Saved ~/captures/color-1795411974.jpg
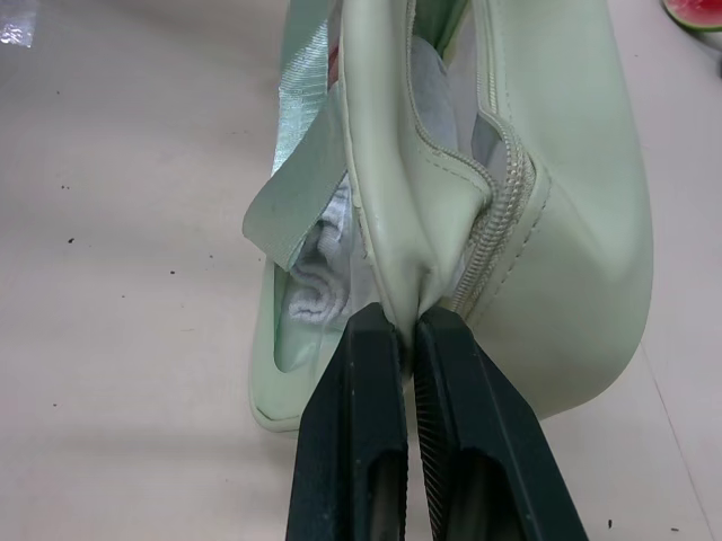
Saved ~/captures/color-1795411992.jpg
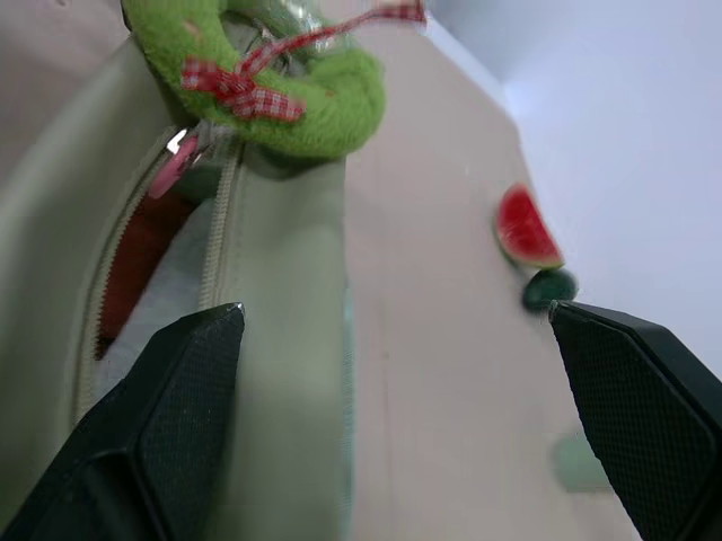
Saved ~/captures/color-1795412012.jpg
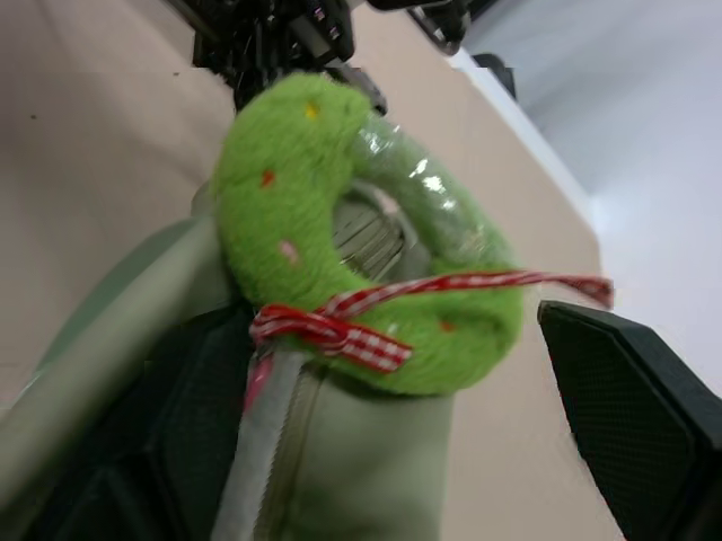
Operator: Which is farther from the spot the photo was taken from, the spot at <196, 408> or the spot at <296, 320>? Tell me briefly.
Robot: The farther one is the spot at <296, 320>.
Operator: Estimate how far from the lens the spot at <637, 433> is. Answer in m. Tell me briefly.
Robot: About 0.067 meters.
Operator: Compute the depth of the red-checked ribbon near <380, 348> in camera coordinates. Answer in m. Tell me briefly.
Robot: It's 0.095 meters away.
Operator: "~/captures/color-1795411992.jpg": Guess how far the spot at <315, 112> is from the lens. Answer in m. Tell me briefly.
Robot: Approximately 0.121 meters.
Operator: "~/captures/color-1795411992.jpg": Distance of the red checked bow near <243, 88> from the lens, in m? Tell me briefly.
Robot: Approximately 0.112 meters.
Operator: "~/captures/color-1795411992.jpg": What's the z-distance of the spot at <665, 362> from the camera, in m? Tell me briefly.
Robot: Close to 0.068 meters.
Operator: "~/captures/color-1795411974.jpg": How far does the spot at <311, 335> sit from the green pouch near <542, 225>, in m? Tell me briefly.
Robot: I'd say 0.127 meters.
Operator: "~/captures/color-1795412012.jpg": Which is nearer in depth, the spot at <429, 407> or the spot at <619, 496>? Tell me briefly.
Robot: It's the spot at <619, 496>.
